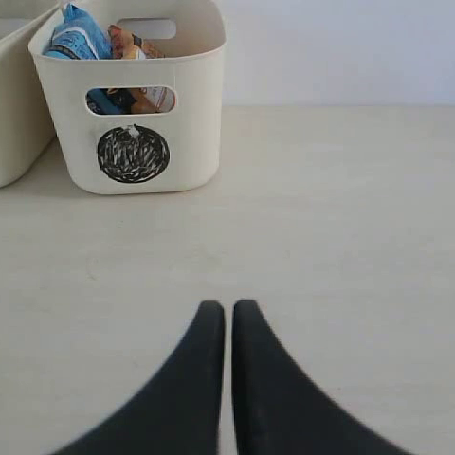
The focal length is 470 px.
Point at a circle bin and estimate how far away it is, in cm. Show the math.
Position in the image: (181, 136)
Edges: (46, 97), (221, 97)
Size in pixels = 221 - 46 = 175 px
Actual size ~ 15.7 cm
Distance from the camera = focal length * actual size / size in pixels = 470 * 15.7 / 175 = 42.2 cm
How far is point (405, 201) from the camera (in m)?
0.475
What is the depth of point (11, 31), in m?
0.613
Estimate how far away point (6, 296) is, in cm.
36.6
